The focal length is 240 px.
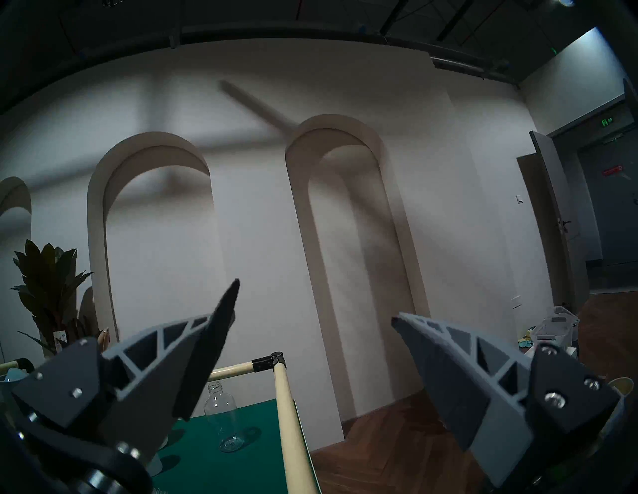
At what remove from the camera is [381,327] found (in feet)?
5.799

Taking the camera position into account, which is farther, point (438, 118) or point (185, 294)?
point (438, 118)

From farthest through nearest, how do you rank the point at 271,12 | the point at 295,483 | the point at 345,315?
the point at 271,12
the point at 345,315
the point at 295,483

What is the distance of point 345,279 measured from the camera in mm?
1769

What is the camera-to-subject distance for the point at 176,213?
1.581 m

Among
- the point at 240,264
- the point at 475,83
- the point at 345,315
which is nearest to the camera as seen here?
the point at 240,264

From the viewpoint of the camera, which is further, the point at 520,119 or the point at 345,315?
the point at 520,119

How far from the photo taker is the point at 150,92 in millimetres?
1476

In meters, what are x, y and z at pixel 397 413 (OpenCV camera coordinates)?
(0.564, 1.144, 1.536)

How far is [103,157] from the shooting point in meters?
1.345

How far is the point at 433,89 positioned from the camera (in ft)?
6.763

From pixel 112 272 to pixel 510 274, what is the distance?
9.899 feet

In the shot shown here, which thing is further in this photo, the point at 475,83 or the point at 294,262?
the point at 475,83

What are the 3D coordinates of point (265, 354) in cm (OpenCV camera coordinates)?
(-29.6, 63.5, 139.2)

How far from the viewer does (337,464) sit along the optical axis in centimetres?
118.1

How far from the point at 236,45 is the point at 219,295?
1.923 meters

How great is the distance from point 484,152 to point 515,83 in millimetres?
1755

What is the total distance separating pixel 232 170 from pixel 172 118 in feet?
1.865

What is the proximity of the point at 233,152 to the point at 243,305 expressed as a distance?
98.4 centimetres

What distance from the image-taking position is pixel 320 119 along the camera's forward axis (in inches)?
70.27

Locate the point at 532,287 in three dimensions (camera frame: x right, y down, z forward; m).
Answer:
(2.270, 0.424, 2.207)

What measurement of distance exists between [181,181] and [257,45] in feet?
4.111

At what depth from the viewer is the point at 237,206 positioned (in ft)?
4.904
